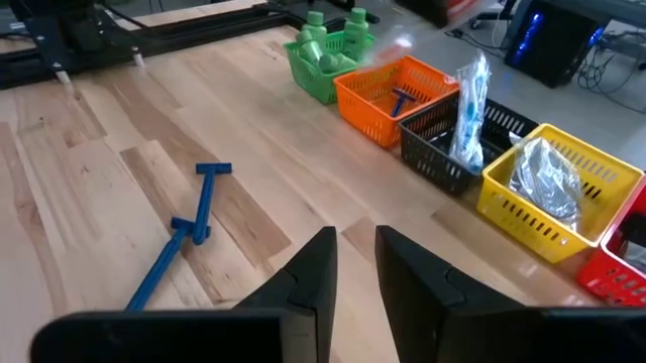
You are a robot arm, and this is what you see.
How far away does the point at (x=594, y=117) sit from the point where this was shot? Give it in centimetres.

About 217.6 centimetres.

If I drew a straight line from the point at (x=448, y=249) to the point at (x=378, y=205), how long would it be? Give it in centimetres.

About 8.6 centimetres.

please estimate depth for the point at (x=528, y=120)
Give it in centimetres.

About 40.7 centimetres.

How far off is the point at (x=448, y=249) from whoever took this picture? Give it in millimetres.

About 326 millimetres.

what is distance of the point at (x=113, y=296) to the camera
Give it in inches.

About 10.4 inches.

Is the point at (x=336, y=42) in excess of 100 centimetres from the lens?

No.

